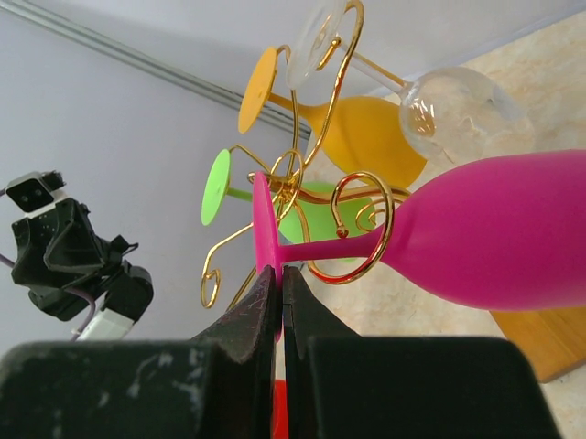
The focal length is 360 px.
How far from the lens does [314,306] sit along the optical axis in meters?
0.098

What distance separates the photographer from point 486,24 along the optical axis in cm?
51.1

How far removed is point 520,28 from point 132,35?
0.756m

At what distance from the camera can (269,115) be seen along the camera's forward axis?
101.3 centimetres

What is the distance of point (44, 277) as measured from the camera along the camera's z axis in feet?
1.373

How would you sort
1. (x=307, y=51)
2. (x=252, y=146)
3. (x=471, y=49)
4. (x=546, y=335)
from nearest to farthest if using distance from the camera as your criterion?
(x=307, y=51), (x=546, y=335), (x=471, y=49), (x=252, y=146)

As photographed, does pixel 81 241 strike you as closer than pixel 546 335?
No

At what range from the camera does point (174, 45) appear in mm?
794

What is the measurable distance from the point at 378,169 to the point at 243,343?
281mm

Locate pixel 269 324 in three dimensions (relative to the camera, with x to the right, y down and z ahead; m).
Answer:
(-0.006, 0.024, 0.086)

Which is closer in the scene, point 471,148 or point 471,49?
point 471,148

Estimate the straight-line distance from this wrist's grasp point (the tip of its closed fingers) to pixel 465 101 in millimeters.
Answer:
191

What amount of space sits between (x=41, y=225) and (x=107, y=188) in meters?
0.442

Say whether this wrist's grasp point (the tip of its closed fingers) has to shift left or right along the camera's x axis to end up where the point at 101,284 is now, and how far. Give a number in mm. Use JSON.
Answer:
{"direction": "left", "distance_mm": 279}

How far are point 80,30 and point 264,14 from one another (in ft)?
1.571

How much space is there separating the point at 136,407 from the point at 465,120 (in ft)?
0.904

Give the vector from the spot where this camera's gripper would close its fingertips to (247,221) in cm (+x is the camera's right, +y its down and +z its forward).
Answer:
(-12.4, -2.2, 86.4)

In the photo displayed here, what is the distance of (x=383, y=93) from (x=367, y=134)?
0.494 metres

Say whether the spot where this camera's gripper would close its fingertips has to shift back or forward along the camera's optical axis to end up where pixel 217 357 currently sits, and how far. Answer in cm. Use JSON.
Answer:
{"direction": "back", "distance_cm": 11.6}

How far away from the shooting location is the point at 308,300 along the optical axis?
0.337ft

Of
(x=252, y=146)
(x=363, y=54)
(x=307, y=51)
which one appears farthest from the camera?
(x=252, y=146)

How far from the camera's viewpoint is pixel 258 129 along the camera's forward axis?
101.8 cm

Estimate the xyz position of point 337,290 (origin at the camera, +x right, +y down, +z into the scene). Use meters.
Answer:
(0.088, 0.135, 0.712)

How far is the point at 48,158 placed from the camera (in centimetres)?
80.3

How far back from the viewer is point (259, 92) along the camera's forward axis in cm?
30.6

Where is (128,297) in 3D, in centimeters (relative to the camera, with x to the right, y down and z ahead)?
(-25.0, 11.5, 54.3)

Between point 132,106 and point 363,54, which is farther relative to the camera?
point 132,106
